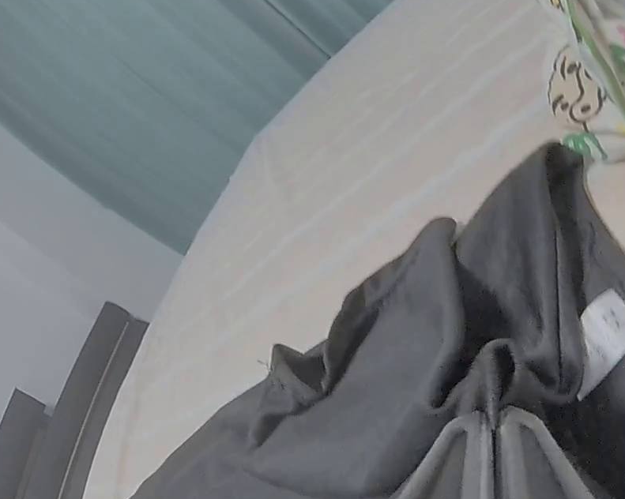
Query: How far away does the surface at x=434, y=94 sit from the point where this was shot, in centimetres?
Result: approximately 33.8 cm
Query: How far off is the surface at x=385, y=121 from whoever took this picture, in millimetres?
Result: approximately 397 mm
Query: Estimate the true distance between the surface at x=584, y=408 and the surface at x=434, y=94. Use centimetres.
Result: approximately 30.7 cm
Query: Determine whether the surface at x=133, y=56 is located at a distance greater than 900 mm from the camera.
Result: yes
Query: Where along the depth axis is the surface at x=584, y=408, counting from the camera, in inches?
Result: approximately 3.9 in
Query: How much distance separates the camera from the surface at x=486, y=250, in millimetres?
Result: approximately 147 mm
